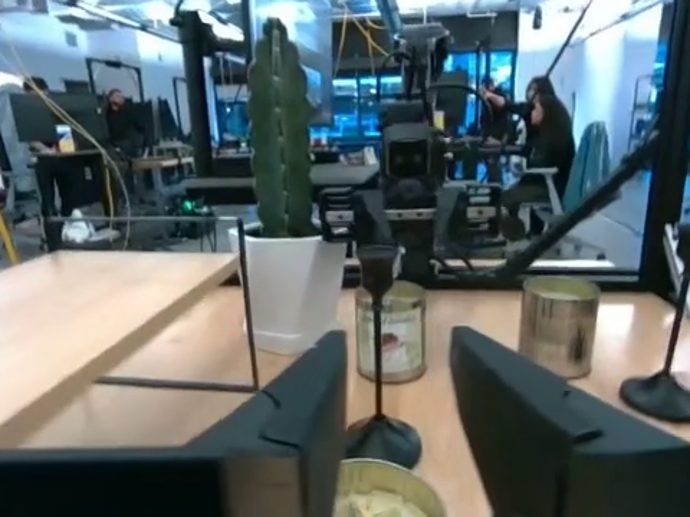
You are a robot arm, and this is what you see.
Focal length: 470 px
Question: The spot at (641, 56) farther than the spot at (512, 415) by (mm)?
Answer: 3538

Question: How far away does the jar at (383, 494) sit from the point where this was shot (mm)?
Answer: 238

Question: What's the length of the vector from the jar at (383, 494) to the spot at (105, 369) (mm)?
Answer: 159

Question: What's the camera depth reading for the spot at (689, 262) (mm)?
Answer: 385

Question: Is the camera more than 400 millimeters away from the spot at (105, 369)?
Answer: No

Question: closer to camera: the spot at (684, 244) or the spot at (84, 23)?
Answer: spot at (684, 244)

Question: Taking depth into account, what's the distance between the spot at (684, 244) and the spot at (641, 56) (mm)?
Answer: 4137

